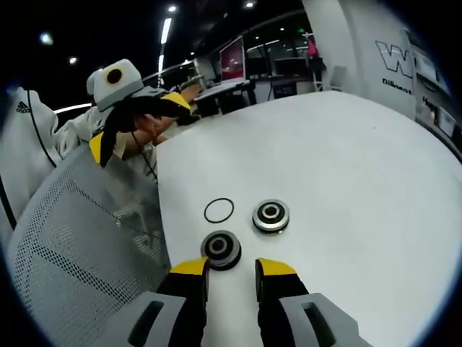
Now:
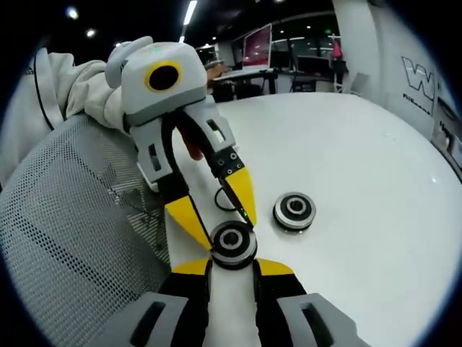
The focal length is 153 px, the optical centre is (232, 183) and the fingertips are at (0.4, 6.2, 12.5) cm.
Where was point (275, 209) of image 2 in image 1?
[253, 216]
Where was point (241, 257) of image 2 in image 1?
[228, 259]
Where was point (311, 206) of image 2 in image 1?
[284, 209]
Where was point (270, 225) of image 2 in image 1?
[251, 231]
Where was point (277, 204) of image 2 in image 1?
[255, 212]
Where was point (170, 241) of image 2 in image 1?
[169, 248]
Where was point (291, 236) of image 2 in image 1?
[271, 237]
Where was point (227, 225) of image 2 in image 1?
[214, 234]
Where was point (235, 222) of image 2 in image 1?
[221, 231]
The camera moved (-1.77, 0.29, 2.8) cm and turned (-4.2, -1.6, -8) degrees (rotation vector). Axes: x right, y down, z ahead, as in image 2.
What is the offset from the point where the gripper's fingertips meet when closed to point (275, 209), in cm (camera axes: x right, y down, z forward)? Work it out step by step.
In image 1: (253, 216)
Lens distortion: small
Without the rotation = (253, 216) rotated by (4.2, 1.6, 8) degrees = (253, 207)
Parallax in x = 253 - 275 = -22 px
Pixels from centre = 253 - 232 = 21 px
Depth = (focal length * move right - pixels from centre * move ahead) / parallax = (153 * (-1.77) - 21 * 2.8) / (-22) = (-270.81 - 58.8) / (-22) = -329.61 / (-22) = 15.0 cm
Right of the camera ~ 4.3 cm
Down from the camera ~ 2.7 cm
Offset = (right, down, depth) - fingertips = (4.3, 2.7, 15.0) - (0.4, 6.2, 12.5) = (3.9, -3.5, 2.5) cm
Would the fingertips close on that exact spot? no
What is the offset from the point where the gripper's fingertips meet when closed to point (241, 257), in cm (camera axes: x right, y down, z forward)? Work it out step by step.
In image 1: (228, 259)
Lens distortion: too large to triangulate
Estimated depth ~ 11.3 cm
Right of the camera ~ 0.7 cm
Down from the camera ~ 6.0 cm
Offset = (right, down, depth) - fingertips = (0.7, 6.0, 11.3) - (0.4, 6.2, 12.5) = (0.3, -0.2, -1.2) cm
Would the fingertips close on that exact spot? yes
